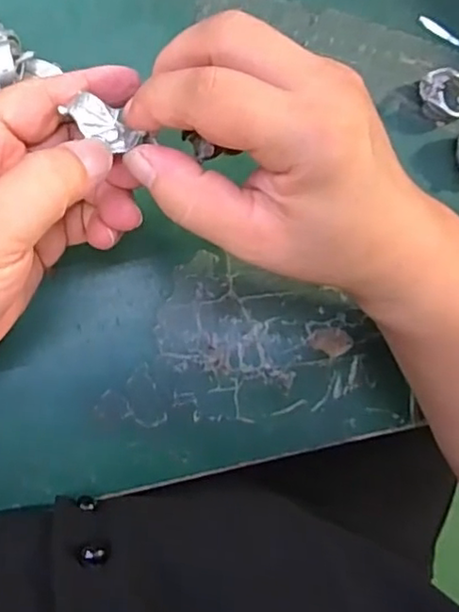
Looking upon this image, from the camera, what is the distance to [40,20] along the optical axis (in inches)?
11.62

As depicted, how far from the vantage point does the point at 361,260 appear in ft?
0.729

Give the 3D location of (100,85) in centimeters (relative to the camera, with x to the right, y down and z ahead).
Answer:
(-4.9, -8.3, 22.1)

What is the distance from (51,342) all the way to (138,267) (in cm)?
5.6

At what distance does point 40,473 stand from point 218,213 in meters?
0.160

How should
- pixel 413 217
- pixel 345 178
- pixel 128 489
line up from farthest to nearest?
pixel 128 489 > pixel 413 217 > pixel 345 178

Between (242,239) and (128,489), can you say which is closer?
(242,239)

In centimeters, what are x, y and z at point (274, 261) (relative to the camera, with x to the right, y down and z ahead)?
(1.5, -1.6, 21.9)

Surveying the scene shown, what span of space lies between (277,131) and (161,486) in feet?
0.611

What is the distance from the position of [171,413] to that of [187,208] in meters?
0.124

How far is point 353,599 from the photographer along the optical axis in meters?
0.230

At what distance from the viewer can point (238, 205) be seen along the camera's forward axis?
0.212m

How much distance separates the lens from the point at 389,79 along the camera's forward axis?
326mm

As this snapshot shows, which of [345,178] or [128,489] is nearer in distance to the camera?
[345,178]

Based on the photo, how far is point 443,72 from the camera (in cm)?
31.9

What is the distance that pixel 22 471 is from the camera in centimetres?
28.7

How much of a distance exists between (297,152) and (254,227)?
0.107ft

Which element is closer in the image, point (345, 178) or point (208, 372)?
point (345, 178)

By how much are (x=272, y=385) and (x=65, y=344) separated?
10.3 centimetres

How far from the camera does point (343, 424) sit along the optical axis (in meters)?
0.316

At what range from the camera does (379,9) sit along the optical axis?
33.0 cm

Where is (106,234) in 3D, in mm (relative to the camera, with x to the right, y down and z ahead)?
(-48, -28, 229)

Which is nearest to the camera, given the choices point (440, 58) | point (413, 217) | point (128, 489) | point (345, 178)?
point (345, 178)
